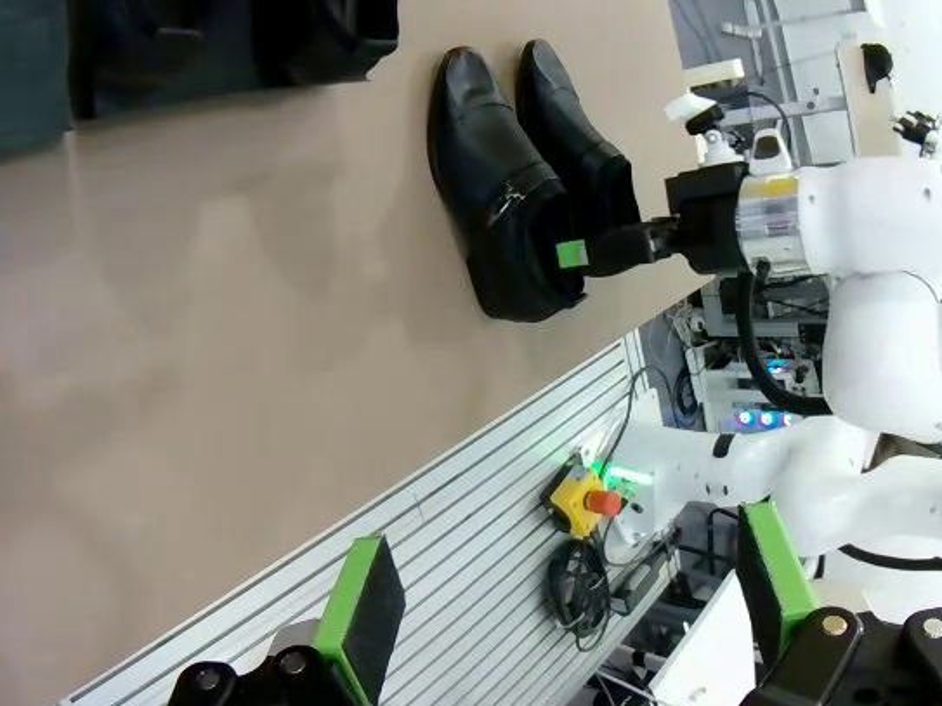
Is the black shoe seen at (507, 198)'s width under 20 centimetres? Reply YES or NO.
YES
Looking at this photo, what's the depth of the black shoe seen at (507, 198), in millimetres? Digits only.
547
